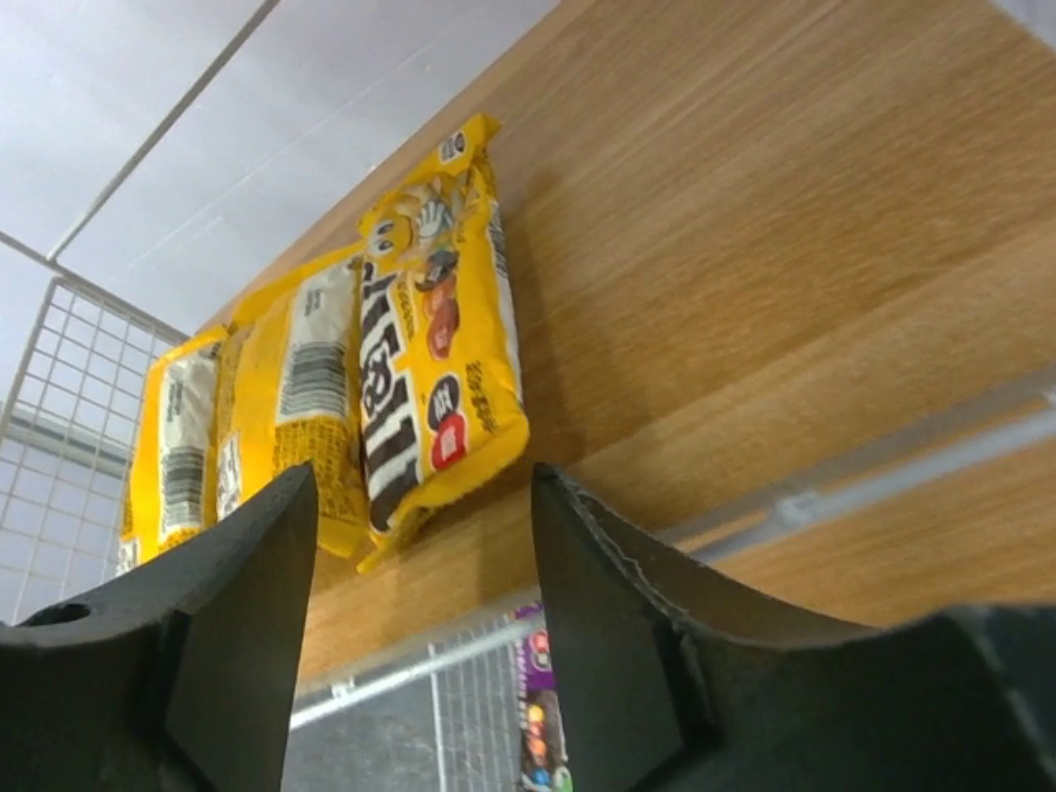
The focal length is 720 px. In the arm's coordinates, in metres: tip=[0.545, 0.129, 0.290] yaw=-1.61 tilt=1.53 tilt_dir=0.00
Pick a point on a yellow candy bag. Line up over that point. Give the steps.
Yellow candy bag: pixel (446, 429)
Spot straight below the gripper: (437, 487)
Gap right in the picture: about 0.008 m
Gap up in the picture: about 0.008 m
Picture right, in the arm's axes = (cos(yaw), sin(yaw)) = (cos(-1.61), sin(-1.61)) = (-0.039, -0.999)
Picture up, in the arm's axes = (-sin(yaw), cos(yaw)) = (0.999, -0.039)
Move = gap right * picture right + gap up * picture up = 0.008 * (-0.039, -0.999) + 0.008 * (0.999, -0.039) = (0.008, -0.008) m
New position = tip + move = (0.545, 0.129) + (0.008, -0.008) = (0.553, 0.121) m
Length of the move = sqrt(0.008^2 + (-0.008)^2) = 0.011 m
Already lined up (within 0.02 m)? 0.011 < 0.02, so yes
